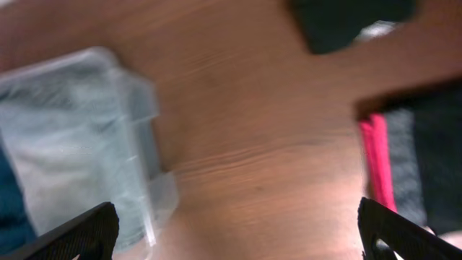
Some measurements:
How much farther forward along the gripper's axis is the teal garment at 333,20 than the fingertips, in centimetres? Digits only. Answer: 30.1
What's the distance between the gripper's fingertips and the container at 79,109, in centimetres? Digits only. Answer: 26.9
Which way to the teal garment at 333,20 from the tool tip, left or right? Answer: right
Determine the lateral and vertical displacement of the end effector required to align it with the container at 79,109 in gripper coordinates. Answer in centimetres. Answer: left 18.3, then down 2.5
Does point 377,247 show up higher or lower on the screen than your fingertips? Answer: lower
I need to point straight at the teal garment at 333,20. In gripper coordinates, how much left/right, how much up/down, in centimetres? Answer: right 14.9, then up 7.4
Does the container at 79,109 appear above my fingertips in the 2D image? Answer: yes
